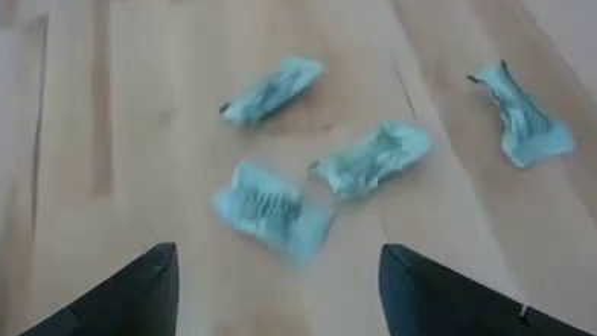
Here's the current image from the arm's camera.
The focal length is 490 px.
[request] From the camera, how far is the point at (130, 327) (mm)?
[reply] 69 millimeters
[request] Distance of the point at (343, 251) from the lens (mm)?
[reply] 232 millimeters
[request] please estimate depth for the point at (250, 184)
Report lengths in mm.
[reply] 246 millimeters
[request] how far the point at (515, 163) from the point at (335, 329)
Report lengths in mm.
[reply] 118 millimeters
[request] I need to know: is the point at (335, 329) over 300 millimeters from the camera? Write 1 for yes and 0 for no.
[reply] 0
